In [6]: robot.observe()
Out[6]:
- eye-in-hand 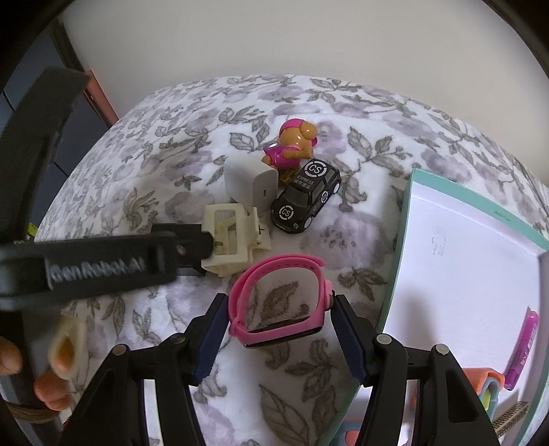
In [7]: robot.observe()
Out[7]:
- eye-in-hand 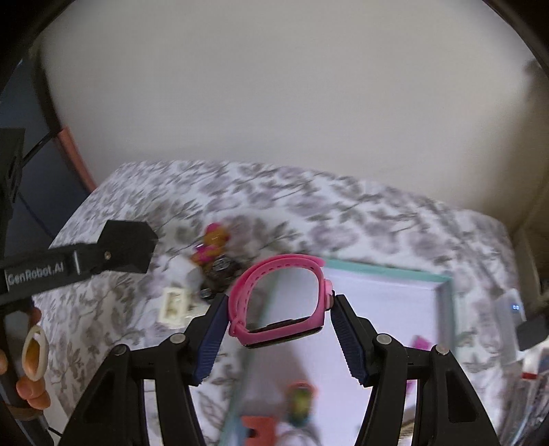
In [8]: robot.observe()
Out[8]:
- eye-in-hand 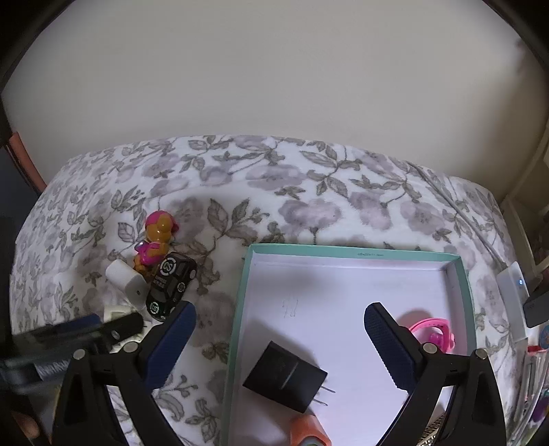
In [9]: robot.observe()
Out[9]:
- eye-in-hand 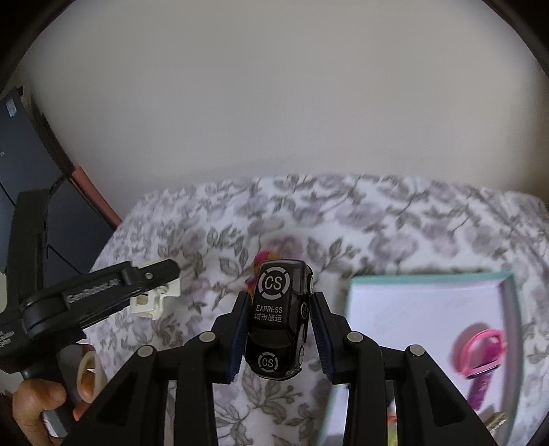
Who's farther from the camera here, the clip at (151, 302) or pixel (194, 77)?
pixel (194, 77)
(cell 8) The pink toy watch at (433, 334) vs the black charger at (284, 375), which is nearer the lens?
black charger
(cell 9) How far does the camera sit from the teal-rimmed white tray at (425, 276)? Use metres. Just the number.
0.190
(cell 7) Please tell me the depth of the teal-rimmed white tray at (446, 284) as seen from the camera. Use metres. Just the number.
0.211
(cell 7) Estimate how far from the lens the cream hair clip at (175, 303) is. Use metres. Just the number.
0.242
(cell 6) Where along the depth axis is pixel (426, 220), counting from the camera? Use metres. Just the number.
0.149
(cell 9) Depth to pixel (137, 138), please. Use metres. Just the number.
0.544
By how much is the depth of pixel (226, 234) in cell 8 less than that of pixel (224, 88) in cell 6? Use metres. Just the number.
0.124
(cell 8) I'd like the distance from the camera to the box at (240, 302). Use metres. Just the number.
0.163
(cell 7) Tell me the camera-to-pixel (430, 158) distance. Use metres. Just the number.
0.299
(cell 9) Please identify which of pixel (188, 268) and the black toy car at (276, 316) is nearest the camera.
black toy car at (276, 316)
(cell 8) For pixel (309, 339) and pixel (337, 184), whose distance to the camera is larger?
pixel (337, 184)
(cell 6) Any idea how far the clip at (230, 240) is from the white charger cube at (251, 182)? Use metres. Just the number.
0.046
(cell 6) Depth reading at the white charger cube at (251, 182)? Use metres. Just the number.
0.150
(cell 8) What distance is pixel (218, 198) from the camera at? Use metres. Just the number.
0.257
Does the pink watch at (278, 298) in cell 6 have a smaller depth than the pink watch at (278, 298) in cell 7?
yes
